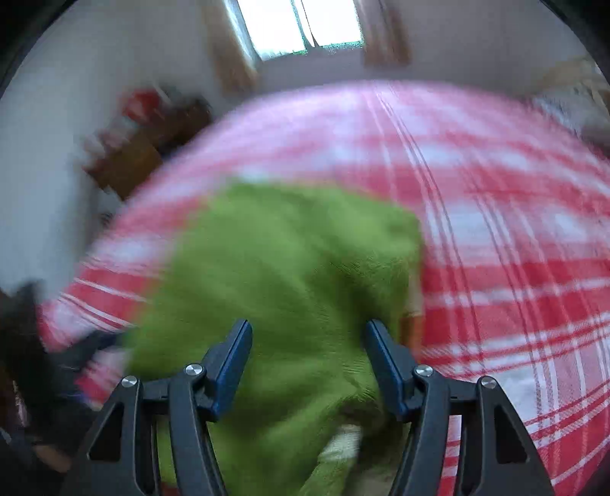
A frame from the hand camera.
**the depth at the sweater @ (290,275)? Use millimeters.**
151

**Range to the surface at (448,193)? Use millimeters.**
235

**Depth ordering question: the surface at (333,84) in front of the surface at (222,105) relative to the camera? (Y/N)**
Y.

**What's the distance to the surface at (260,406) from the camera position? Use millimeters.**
110

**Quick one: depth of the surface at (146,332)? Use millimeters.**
136

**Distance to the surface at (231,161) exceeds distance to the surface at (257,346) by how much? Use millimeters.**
327

